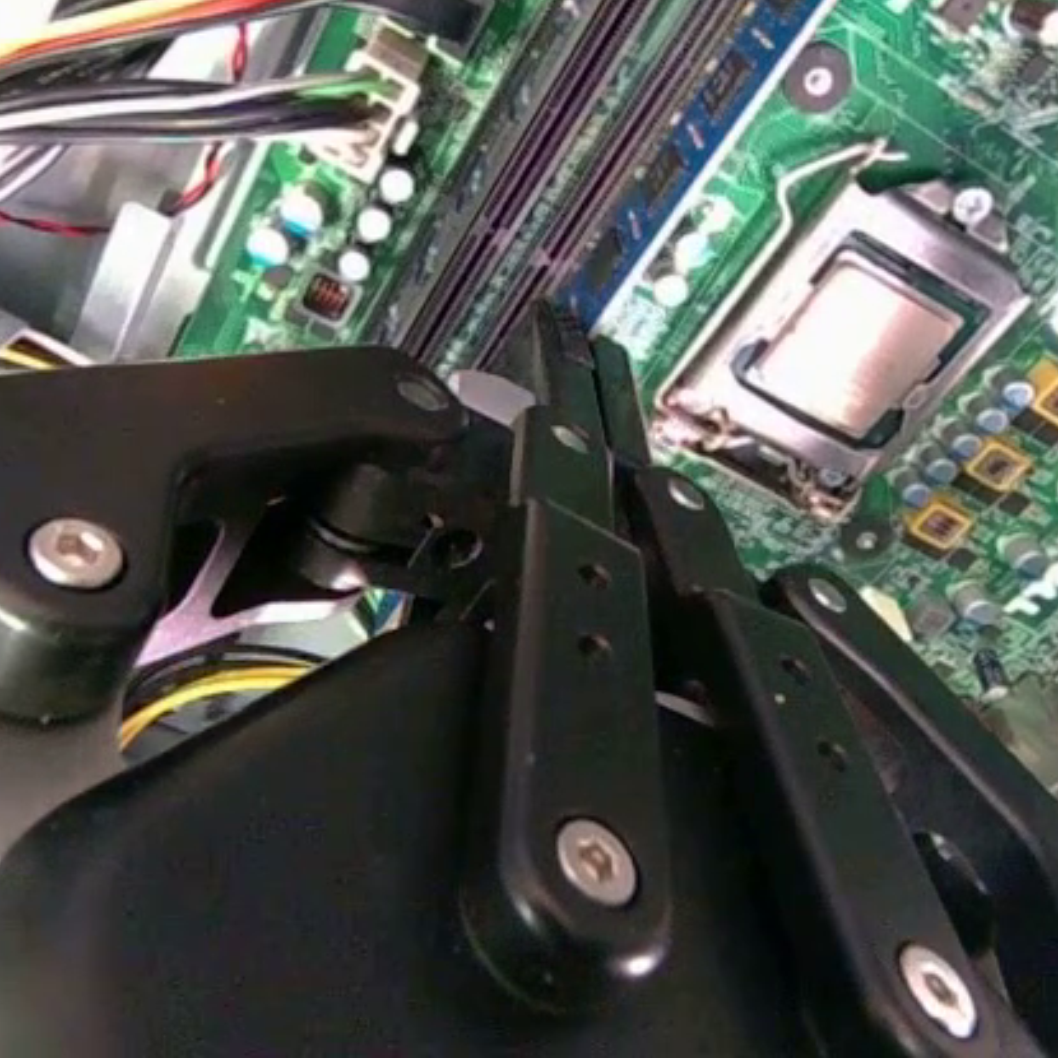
Prompt: Would taping a card over the right half of the image leave the motherboard at (911, 164) mostly uncovered?
Response: no

Prompt: Would tapping the motherboard at (911, 164) from the left move it closer to the middle of the image?
Response: no

Prompt: Which side of the square chip socket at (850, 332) would you tap to send it away from the middle of the picture, right or left?
Response: left

